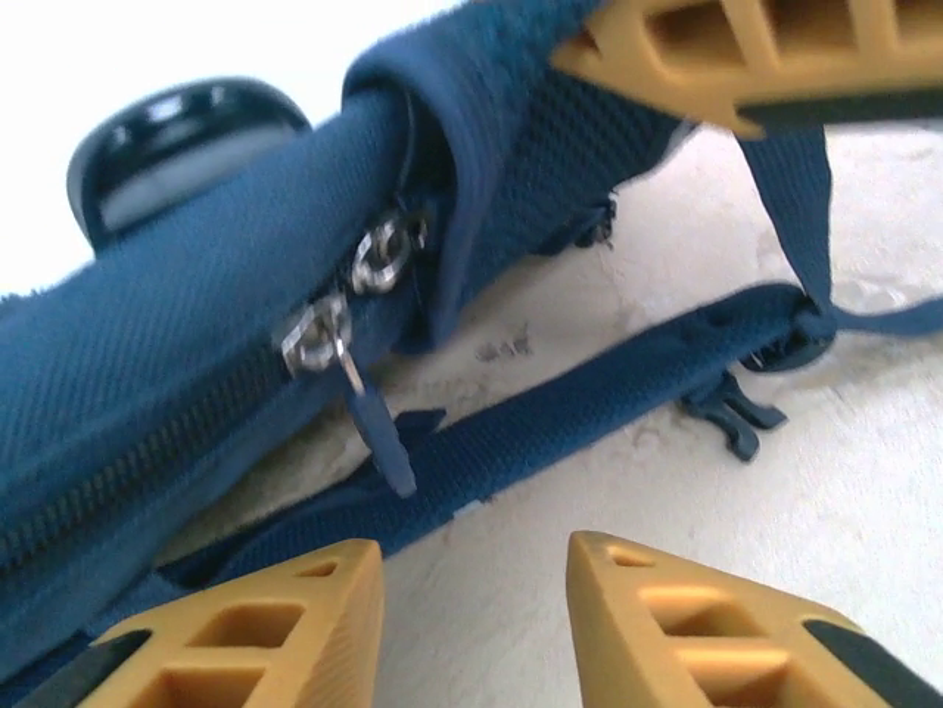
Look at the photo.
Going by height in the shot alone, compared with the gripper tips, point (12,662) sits lower.
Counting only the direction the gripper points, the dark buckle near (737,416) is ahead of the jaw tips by 0.143 meters.
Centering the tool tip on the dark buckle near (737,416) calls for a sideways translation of 0.112 meters to the right.
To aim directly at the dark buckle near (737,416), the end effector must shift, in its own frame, down.
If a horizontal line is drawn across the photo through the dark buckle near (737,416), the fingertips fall below it.
